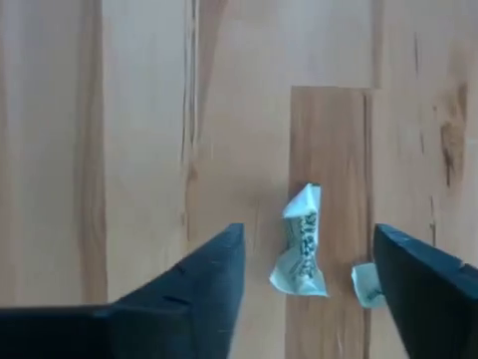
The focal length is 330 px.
[request] What is the depth gap between the gripper fingertips and the smaller scrap, along the approach direction only? Round it.
[reply] It's 4 cm.
[request] Gripper aimed at the smaller scrap, within 3 cm?
[reply] no
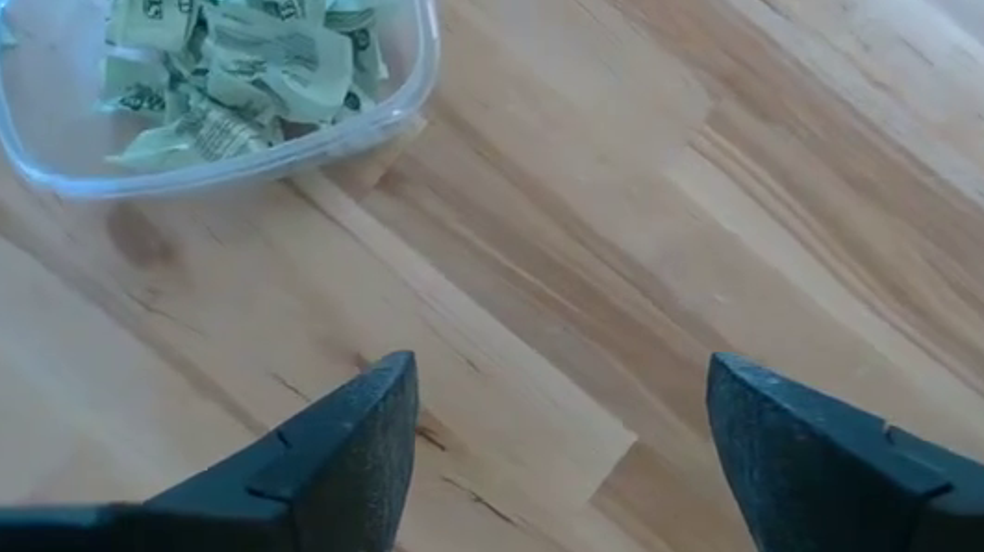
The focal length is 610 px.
[request] What is the depth gap between the gripper fingertips and the container seen at (208, 49), along the approach direction only? Round it.
[reply] It's 13 cm.
